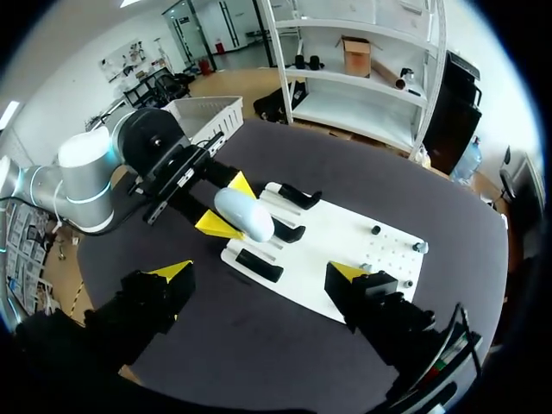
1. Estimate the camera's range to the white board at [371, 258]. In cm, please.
About 22.0 cm.
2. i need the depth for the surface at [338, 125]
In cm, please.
About 133.6 cm.
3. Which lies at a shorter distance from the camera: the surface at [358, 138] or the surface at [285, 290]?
The surface at [285, 290].
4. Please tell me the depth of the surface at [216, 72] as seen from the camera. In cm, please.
About 335.0 cm.
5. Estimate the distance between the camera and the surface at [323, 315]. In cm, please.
About 19.9 cm.
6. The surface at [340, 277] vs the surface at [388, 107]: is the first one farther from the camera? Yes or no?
No.
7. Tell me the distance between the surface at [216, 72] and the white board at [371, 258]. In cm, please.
About 455.6 cm.
